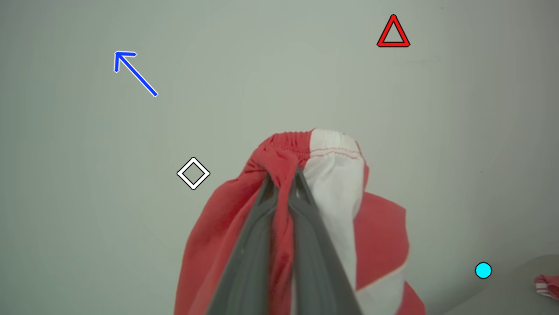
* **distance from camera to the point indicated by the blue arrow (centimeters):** 36.6
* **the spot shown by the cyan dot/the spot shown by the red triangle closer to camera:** spot shown by the red triangle
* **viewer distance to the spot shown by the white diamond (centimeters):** 38.2
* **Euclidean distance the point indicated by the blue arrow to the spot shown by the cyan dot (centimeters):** 104.1
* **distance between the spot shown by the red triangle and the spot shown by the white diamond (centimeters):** 53.6
